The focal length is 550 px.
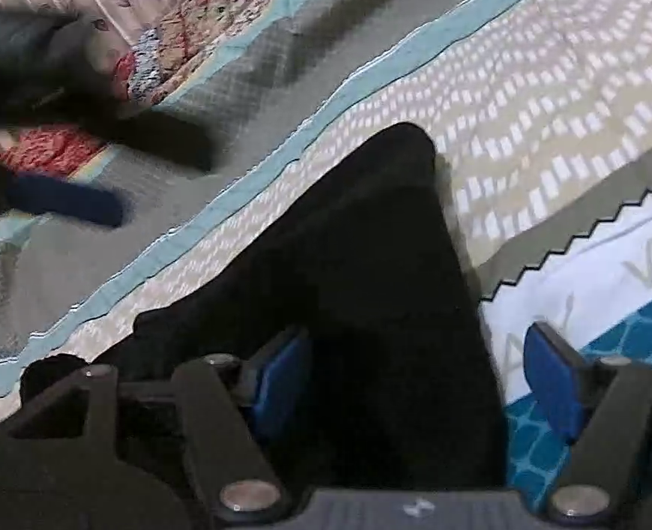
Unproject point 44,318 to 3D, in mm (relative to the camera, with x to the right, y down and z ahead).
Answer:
(-489, 104, 873)

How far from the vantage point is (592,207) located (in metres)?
0.195

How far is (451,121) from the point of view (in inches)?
12.83

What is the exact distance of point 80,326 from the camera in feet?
2.296

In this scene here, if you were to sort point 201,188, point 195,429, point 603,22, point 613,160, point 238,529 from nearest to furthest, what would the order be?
point 238,529, point 195,429, point 613,160, point 603,22, point 201,188

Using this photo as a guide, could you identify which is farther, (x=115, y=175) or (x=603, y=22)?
(x=115, y=175)

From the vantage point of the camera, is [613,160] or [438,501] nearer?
[438,501]

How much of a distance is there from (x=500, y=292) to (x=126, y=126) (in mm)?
145

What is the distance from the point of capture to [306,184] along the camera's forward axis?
451 mm

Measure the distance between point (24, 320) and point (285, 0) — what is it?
71.1 cm

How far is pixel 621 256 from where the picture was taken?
0.171 metres

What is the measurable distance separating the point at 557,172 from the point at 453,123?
114 mm

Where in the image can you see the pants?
(367, 291)

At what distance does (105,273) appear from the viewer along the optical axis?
2.606ft

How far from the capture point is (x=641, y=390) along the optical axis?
77 mm

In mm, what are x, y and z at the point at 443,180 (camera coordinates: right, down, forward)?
(61, -44, 283)

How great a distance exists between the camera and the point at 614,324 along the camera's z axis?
0.522ft

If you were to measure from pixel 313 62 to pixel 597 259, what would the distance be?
587 millimetres
